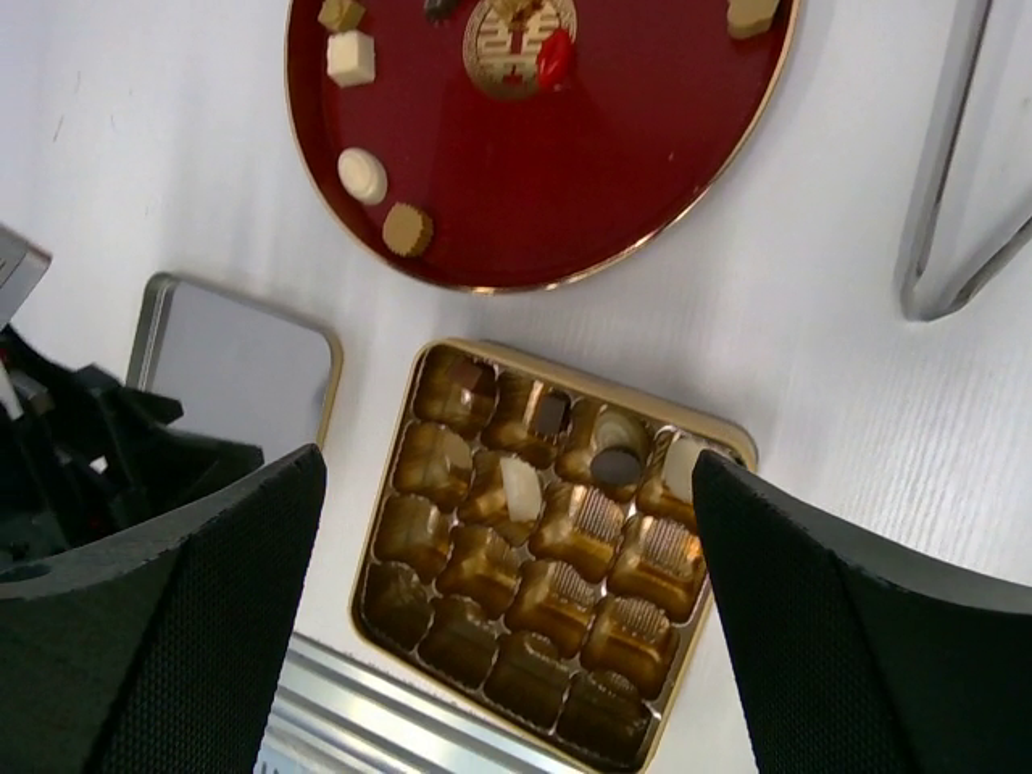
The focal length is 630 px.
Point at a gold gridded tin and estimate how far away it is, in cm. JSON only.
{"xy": [560, 620], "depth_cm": 32.4}
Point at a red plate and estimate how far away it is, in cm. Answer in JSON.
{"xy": [542, 186], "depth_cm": 36.2}
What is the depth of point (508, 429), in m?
0.338
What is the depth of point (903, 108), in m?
0.297
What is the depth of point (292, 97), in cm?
39.7
